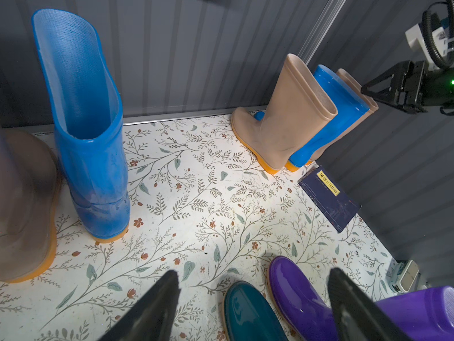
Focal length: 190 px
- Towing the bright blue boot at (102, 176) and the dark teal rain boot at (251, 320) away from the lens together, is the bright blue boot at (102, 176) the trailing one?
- Yes.
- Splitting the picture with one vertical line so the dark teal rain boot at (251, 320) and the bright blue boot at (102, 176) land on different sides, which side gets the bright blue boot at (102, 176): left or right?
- Left.
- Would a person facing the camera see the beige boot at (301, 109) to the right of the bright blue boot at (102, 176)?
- No.
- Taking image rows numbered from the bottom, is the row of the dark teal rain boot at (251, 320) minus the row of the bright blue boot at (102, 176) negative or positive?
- Negative.
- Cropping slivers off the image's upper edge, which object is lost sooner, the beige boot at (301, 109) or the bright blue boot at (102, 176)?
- The beige boot.
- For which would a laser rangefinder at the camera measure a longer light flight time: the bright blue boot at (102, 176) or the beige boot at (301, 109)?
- The beige boot.
